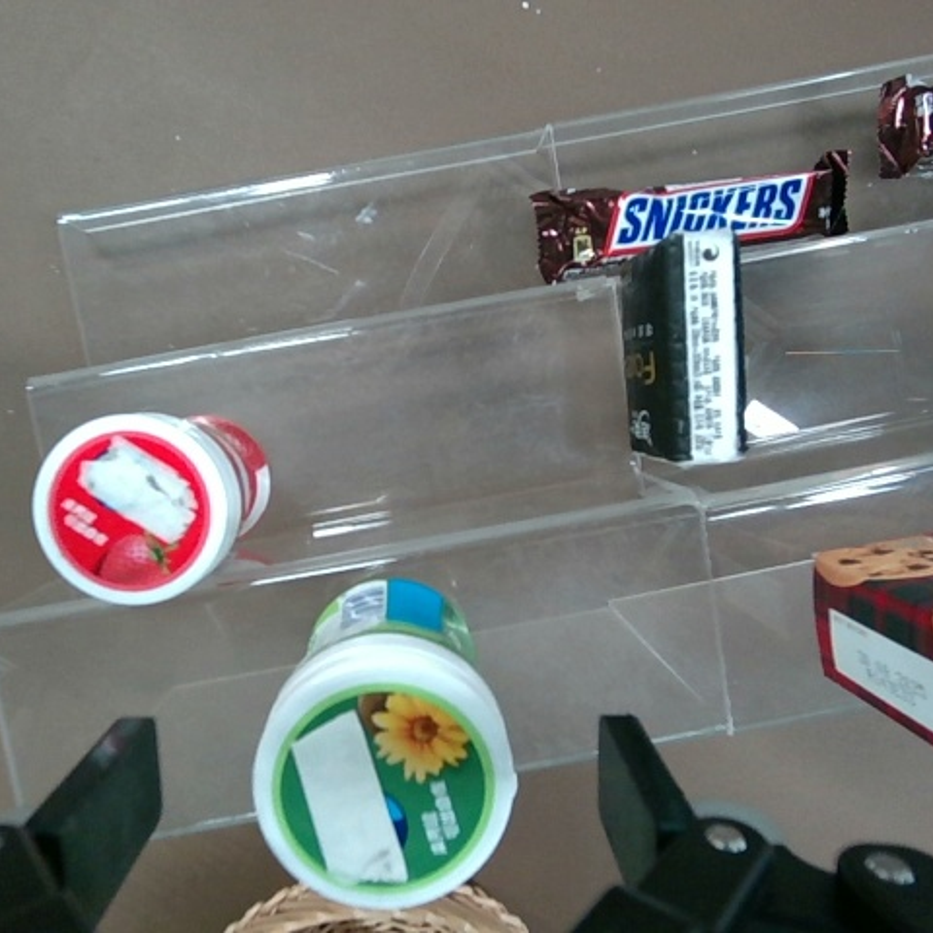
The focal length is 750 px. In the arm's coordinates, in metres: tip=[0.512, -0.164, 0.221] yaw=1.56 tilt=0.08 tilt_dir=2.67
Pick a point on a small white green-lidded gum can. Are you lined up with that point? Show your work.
Small white green-lidded gum can: pixel (383, 778)
Spot straight below the gripper: (381, 724)
Gap right in the picture ≈ 0.000 m
Gap up in the picture ≈ -0.009 m
Picture right, in the arm's axes = (cos(yaw), sin(yaw)) = (cos(1.56), sin(1.56)) = (0.011, 1.000)
Picture up, in the arm's axes = (-sin(yaw), cos(yaw)) = (-1.000, 0.011)
Move = gap right × picture right + gap up × picture up = 0.000 × (0.011, 1.000) + (-0.009) × (-1.000, 0.011) = (0.009, 0.000) m
Target = tip + move = (0.512, -0.164) + (0.009, 0.000) = (0.521, -0.164) m
Distance to move = √(0.009² + 0.000²) = 0.009 m
Lined up (within 0.02 m)? 0.009 < 0.02, so yes
